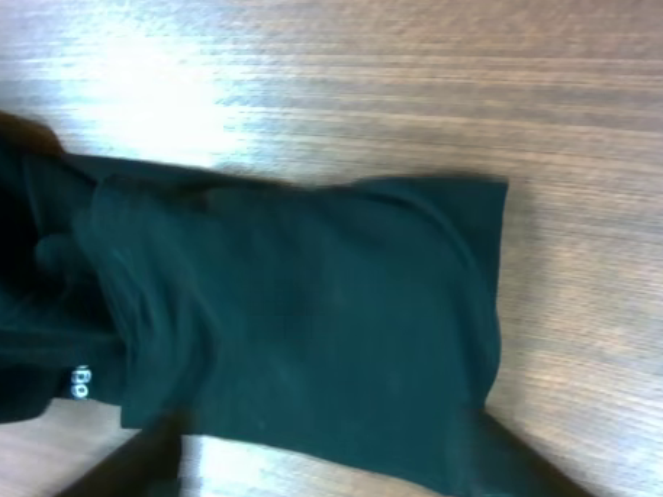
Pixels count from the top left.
the spot at [337, 296] depth: 21.8 cm
the spot at [200, 413] vs the spot at [218, 261] depth delta: 3.6 cm
the spot at [113, 345] depth estimate: 26.0 cm
the spot at [560, 438] depth estimate: 21.8 cm
estimated depth of the spot at [234, 135]: 23.2 cm
the spot at [241, 336] depth: 23.6 cm
the spot at [560, 438] / the spot at [234, 135] distance: 21.3 cm
